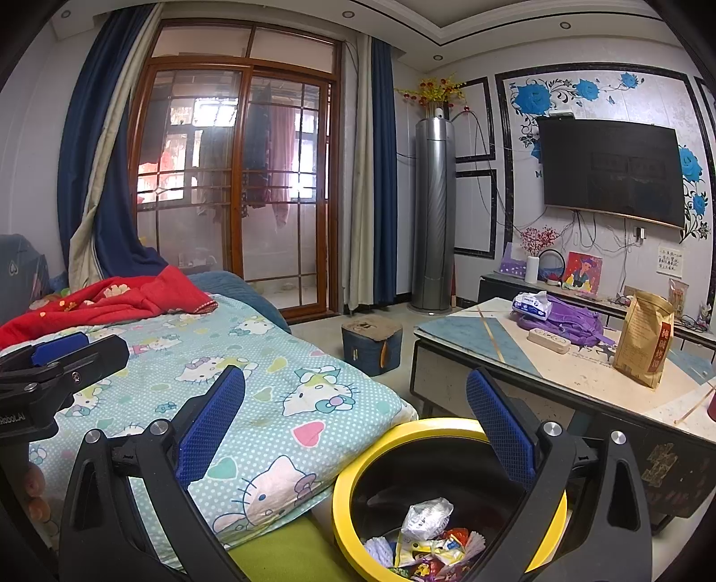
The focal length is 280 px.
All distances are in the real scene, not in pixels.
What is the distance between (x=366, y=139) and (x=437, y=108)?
37.63 inches

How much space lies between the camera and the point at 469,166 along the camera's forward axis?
7.282ft

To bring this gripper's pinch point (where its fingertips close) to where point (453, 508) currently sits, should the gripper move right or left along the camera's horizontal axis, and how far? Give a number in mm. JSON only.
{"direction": "right", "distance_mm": 156}

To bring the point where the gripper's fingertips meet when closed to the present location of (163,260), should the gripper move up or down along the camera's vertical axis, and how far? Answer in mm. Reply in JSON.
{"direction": "up", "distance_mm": 239}

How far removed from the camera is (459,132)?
220.9 centimetres

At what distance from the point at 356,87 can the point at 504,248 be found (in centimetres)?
192.2

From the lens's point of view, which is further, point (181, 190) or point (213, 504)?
point (181, 190)

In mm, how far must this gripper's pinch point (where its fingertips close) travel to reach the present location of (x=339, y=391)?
222

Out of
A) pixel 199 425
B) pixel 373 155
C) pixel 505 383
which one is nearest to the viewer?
pixel 199 425

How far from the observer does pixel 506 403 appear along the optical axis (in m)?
0.082

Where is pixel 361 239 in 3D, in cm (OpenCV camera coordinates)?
(4.9, -43.5, 216.3)

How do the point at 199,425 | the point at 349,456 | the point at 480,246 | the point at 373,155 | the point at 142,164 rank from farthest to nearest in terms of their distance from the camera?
the point at 480,246 → the point at 373,155 → the point at 142,164 → the point at 349,456 → the point at 199,425

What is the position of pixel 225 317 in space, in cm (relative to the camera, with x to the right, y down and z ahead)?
(-30.6, 5.6, 59.6)

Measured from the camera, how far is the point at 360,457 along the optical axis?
28.7 centimetres

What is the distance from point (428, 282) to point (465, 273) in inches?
16.09

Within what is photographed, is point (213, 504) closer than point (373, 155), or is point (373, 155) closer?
point (213, 504)

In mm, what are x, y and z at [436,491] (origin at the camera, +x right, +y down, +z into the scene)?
(127, 309, 334)

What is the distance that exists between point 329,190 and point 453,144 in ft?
4.028

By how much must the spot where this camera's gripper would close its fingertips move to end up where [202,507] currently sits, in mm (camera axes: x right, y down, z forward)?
(-128, 141, 20)

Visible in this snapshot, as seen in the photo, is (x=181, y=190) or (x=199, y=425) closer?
(x=199, y=425)

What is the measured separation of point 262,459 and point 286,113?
2375 mm

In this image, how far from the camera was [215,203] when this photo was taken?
1714 millimetres

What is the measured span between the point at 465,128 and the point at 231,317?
103.66 inches

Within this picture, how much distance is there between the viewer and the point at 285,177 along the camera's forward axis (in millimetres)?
2009

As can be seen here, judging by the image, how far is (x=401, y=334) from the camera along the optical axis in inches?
58.02

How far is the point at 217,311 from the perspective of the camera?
0.626 metres

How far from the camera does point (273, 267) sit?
212.8cm
